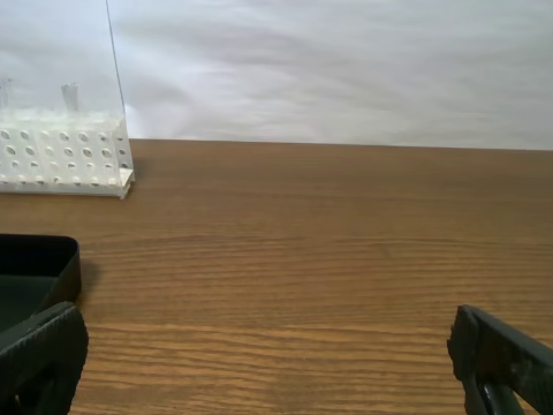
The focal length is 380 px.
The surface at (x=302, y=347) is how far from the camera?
Roughly 294 millimeters.
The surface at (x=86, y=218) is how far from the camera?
Roughly 425 millimeters.
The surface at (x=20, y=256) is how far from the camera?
Roughly 324 millimeters.
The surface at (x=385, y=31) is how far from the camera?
Roughly 544 millimeters.
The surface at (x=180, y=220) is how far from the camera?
Roughly 429 millimeters.
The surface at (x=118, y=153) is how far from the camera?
Roughly 447 millimeters.
